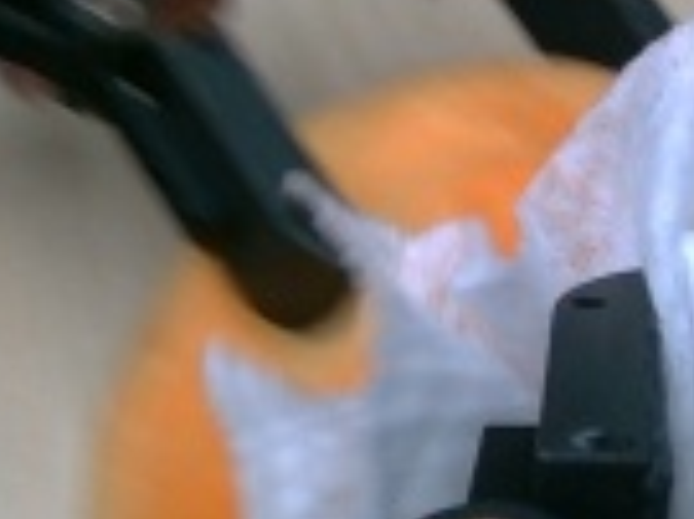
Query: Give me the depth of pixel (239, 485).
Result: Approx. 4.3 inches
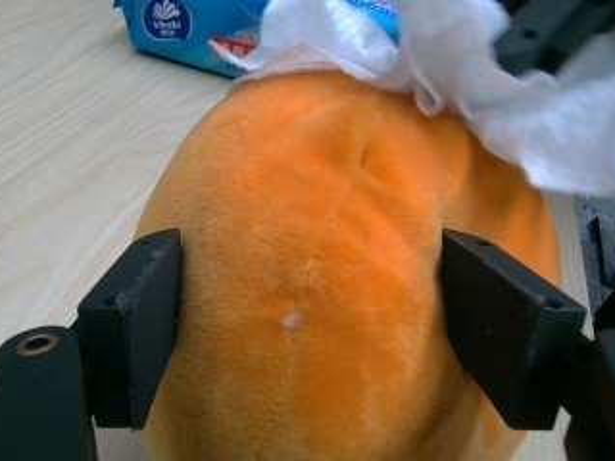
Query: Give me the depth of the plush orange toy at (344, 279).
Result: Approx. 3.0 inches
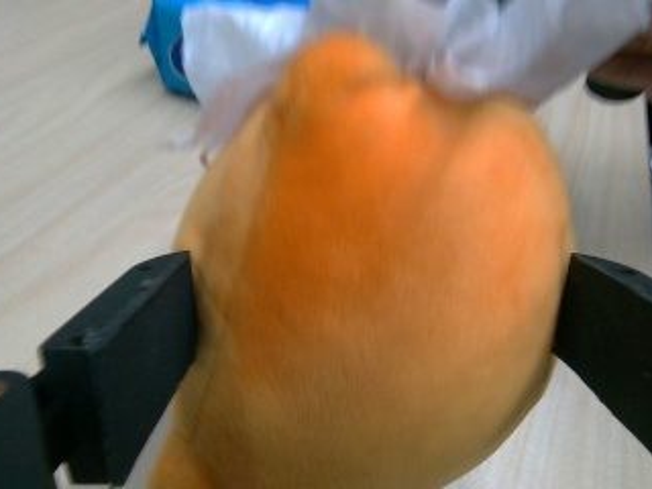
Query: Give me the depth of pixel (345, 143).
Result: Approx. 2.9 inches
